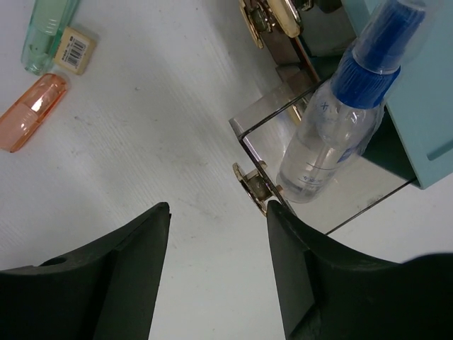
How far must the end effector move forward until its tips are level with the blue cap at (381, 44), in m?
0.011 m
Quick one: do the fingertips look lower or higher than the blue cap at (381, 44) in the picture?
lower
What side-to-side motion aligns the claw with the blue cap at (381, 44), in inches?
right 2.2 in
